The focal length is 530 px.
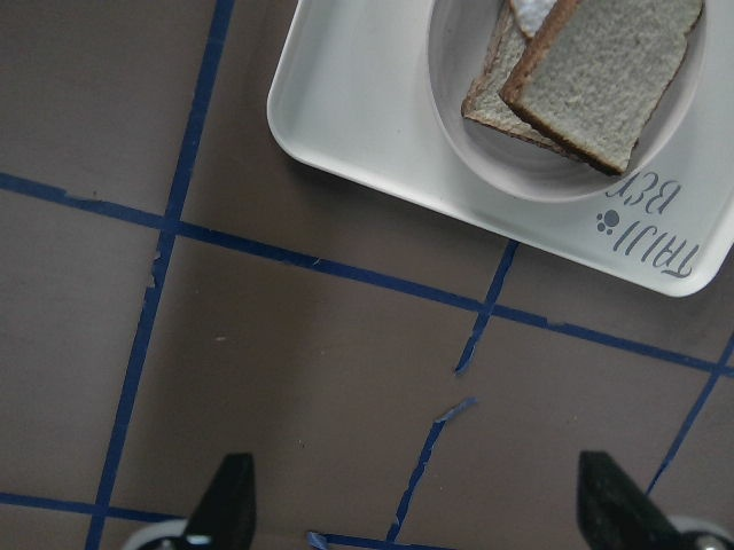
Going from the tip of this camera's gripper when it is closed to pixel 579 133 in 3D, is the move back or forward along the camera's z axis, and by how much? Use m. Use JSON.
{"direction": "forward", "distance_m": 0.153}

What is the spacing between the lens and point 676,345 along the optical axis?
1.590ft

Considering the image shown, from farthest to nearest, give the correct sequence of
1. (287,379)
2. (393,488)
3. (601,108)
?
(393,488) → (287,379) → (601,108)

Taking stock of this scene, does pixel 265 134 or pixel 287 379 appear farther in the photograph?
pixel 287 379

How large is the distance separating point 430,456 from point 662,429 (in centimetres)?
23.3

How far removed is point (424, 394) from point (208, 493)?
0.338 metres

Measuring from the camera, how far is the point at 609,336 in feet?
1.529

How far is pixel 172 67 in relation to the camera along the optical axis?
1.137 feet

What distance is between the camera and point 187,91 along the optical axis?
13.88 inches

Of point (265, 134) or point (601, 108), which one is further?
point (265, 134)

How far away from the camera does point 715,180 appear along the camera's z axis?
17.29 inches

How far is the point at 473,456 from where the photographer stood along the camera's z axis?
0.479 metres

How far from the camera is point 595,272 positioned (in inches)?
17.45

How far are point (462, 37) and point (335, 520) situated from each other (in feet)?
1.362

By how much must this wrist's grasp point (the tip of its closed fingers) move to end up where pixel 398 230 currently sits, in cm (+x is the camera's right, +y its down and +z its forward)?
(0.8, -9.1, 24.4)

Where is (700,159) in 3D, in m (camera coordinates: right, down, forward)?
(0.267, -0.093, 0.431)

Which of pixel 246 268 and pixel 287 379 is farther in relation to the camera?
pixel 287 379

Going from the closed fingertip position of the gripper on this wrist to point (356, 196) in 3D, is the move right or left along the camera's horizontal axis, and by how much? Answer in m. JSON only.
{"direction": "left", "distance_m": 0.024}

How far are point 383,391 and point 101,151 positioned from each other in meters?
0.276

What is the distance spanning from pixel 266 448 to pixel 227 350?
96mm

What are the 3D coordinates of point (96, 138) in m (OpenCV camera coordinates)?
(-0.183, -0.090, 0.352)

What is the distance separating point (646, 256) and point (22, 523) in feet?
1.835

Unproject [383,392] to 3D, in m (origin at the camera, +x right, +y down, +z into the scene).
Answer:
(0.010, 0.099, 0.443)

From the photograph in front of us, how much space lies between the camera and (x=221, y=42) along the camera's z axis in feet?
1.136

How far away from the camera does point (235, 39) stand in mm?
348

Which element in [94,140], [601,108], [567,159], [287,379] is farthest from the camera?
[287,379]

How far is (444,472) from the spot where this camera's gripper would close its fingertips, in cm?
34.6
